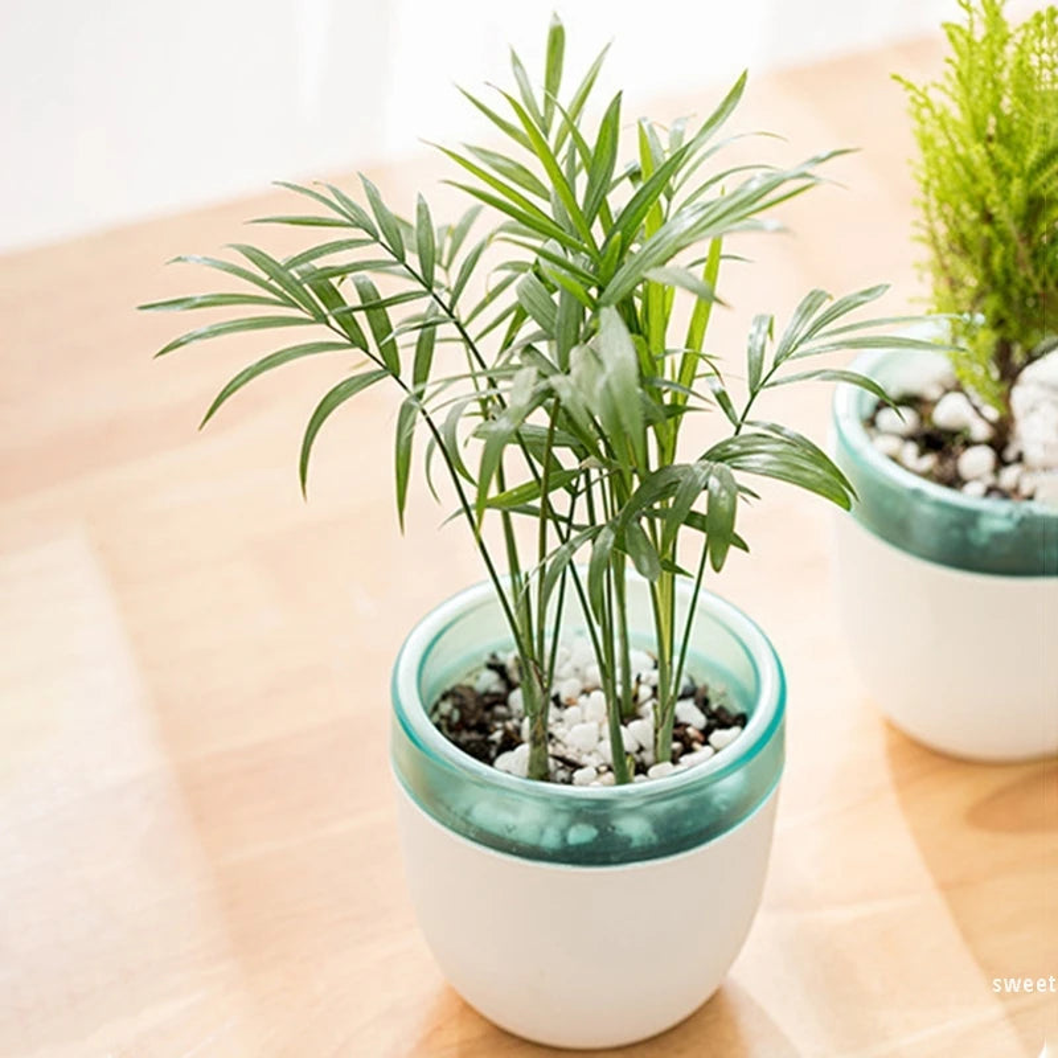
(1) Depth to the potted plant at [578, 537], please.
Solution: About 0.821m
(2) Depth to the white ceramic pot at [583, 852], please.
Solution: About 0.870m
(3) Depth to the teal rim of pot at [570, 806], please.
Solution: About 0.863m
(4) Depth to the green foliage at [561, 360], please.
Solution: About 0.790m
